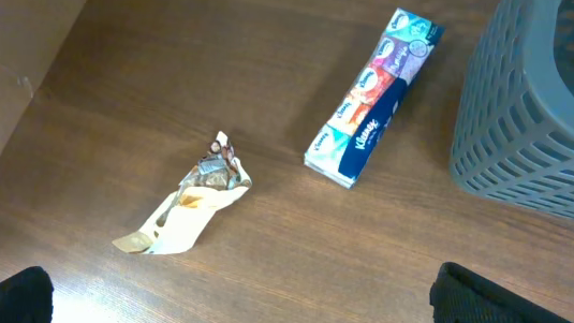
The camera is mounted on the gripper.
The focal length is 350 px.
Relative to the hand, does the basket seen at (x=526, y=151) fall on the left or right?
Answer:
Right
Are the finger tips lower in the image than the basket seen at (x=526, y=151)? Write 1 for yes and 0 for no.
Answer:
1
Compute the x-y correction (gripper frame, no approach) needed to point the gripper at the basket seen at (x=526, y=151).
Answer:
Right: 0.217 meters, down: 0.042 meters
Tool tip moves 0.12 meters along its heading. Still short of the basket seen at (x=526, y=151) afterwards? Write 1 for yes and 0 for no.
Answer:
1
